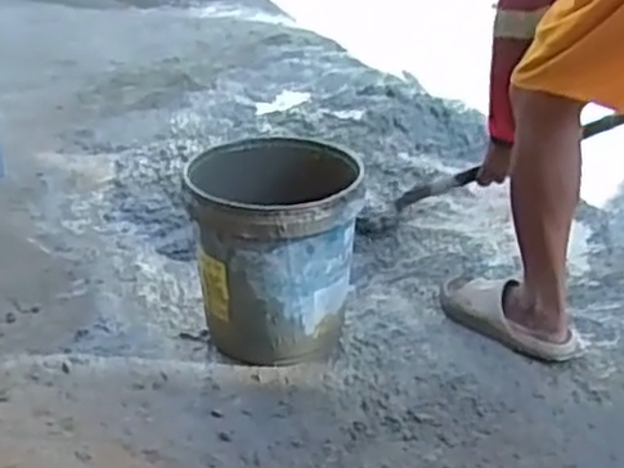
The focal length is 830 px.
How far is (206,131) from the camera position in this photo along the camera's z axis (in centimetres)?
237.2

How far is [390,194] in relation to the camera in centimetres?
195.8

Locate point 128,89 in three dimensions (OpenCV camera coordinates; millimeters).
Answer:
(-624, -476, 2820)

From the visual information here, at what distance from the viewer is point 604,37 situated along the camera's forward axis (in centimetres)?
125.4

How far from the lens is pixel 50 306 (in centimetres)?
164.0

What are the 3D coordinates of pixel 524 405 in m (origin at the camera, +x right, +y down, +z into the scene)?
(0.352, 0.292, 1.401)

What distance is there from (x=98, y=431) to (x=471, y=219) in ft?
3.61

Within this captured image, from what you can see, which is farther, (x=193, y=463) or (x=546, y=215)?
(x=546, y=215)

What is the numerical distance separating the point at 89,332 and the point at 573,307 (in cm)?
95.1

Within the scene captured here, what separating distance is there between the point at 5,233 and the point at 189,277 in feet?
1.62

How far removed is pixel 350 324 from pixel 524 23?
62.9 cm

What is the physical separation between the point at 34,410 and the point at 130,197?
0.79m

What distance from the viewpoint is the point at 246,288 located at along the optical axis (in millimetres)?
1397

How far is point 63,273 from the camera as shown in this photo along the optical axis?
5.747 ft

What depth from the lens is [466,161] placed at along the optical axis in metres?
2.38

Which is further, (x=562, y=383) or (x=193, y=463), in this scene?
(x=562, y=383)

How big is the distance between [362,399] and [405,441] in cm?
11.7

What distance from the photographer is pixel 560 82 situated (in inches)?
52.51

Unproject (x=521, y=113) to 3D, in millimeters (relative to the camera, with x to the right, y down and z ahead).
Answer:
(336, -189, 1406)

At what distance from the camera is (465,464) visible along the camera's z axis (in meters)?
1.27
